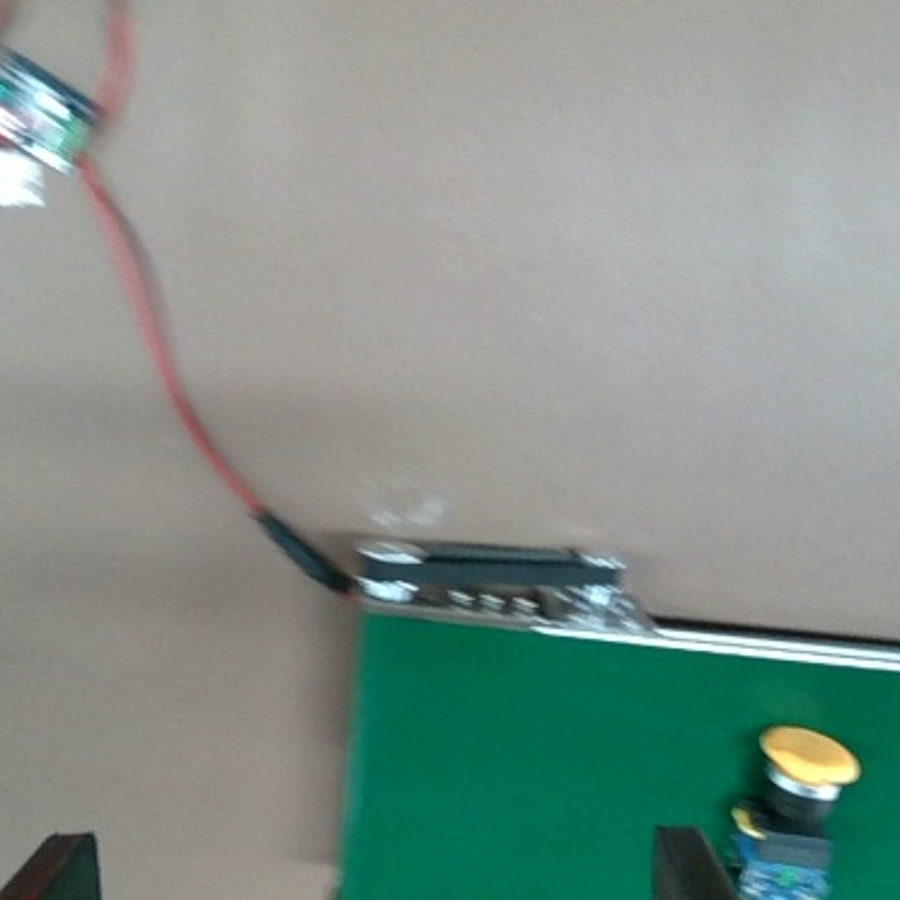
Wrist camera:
The small circuit board @ x=15, y=97 lies to the gripper's left.
The Euclidean distance from the gripper fingertips to the yellow button @ x=806, y=758 is 31.1 cm.
Seen from the hand camera, aiming at the small circuit board @ x=15, y=97 calls for a shift up.
